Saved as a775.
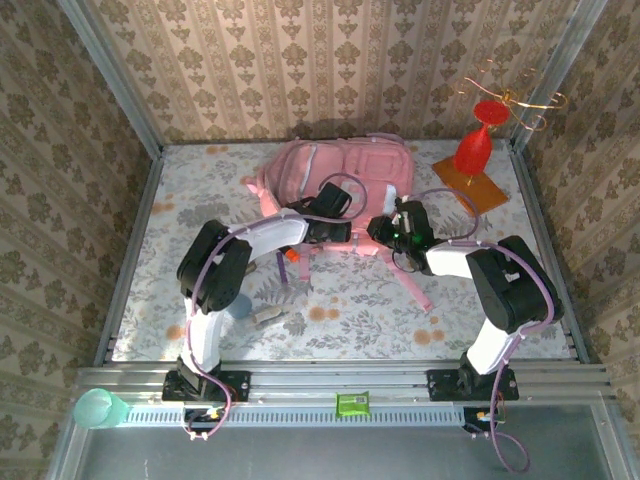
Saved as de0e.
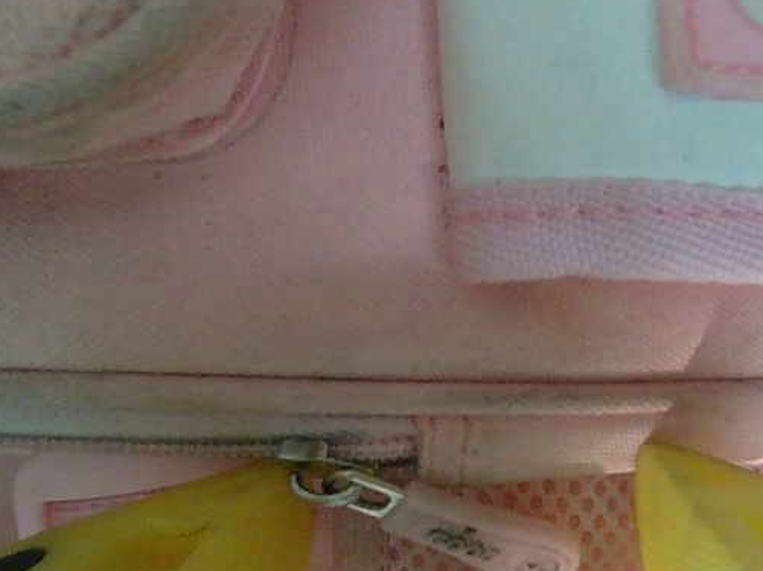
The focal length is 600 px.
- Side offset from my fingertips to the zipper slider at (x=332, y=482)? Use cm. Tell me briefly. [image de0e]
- Measured left/right from the fingertips, the zipper slider at (x=332, y=482) sits 2.0 centimetres to the left.
